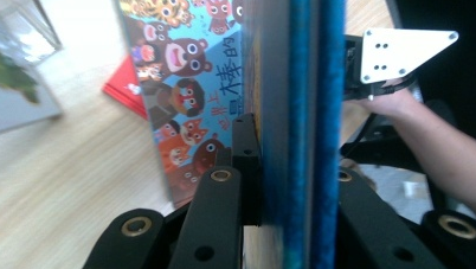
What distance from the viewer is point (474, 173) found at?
1.157 ft

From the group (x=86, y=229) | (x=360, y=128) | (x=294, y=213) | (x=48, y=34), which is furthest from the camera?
(x=360, y=128)

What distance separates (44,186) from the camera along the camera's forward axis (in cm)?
25.6

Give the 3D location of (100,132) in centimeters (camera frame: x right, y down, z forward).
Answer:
(-14.7, -0.3, 27.6)

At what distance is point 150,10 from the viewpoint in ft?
0.883

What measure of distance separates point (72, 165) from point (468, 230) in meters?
0.305

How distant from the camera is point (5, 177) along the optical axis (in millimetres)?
241

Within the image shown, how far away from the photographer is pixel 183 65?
291mm

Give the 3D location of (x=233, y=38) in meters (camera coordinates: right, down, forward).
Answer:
(-0.005, -0.119, 0.318)

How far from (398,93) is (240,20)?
224 millimetres

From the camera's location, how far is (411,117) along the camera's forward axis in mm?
340

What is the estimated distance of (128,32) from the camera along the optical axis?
0.261 metres

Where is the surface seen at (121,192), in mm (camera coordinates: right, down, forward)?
(-131, 65, 290)

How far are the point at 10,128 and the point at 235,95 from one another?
0.716ft

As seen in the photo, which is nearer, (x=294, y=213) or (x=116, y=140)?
(x=294, y=213)

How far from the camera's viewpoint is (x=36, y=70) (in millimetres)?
245

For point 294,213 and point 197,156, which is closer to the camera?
point 294,213

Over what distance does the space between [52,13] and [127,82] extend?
0.300 ft

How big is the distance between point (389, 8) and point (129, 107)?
511 mm

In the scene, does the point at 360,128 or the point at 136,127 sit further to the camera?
the point at 360,128

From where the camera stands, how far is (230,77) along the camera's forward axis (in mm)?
320

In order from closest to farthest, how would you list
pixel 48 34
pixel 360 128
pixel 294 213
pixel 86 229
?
pixel 294 213
pixel 48 34
pixel 86 229
pixel 360 128

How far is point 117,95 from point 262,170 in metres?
0.235
